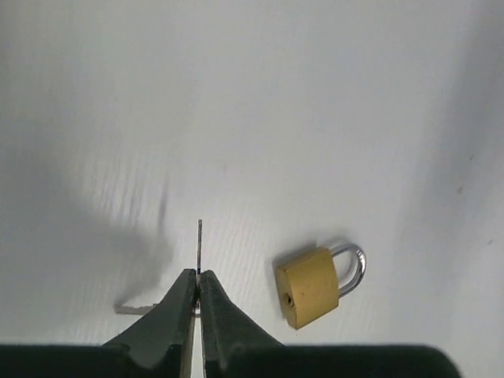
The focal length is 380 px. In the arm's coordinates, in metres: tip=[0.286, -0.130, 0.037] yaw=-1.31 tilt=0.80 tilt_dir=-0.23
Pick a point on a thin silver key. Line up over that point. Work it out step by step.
Thin silver key: at (200, 247)
Spot straight below the gripper: (169, 260)
Gap right in the image ≈ 0.016 m
Gap up in the image ≈ 0.004 m
Image right, in the arm's axes = (cos(yaw), sin(yaw)) = (cos(-1.31), sin(-1.31)) = (0.258, -0.966)
Image up, in the arm's axes = (-sin(yaw), cos(yaw)) = (0.966, 0.258)
Move = gap right · image right + gap up · image up = 0.016 · (0.258, -0.966) + 0.004 · (0.966, 0.258) = (0.008, -0.014) m
Goal = tip + move = (0.286, -0.130) + (0.008, -0.014) = (0.294, -0.144) m
Length of the move = √(0.008² + (-0.014)²) = 0.016 m
Lined up before the move (within 0.02 m)? 0.016 < 0.02, so yes
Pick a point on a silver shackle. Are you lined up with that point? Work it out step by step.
Silver shackle: at (361, 267)
Spot straight below the gripper: (169, 260)
Gap right in the image ≈ 0.122 m
Gap up in the image ≈ -0.018 m
Image right, in the arm's axes = (cos(yaw), sin(yaw)) = (cos(-1.31), sin(-1.31)) = (0.258, -0.966)
Image up, in the arm's axes = (-sin(yaw), cos(yaw)) = (0.966, 0.258)
Move = gap right · image right + gap up · image up = 0.122 · (0.258, -0.966) + (-0.018) · (0.966, 0.258) = (0.014, -0.122) m
Goal = tip + move = (0.286, -0.130) + (0.014, -0.122) = (0.300, -0.252) m
Length of the move = √(0.014² + (-0.122)²) = 0.123 m
Lined up (within 0.02 m)? 0.123 ≥ 0.02, so no
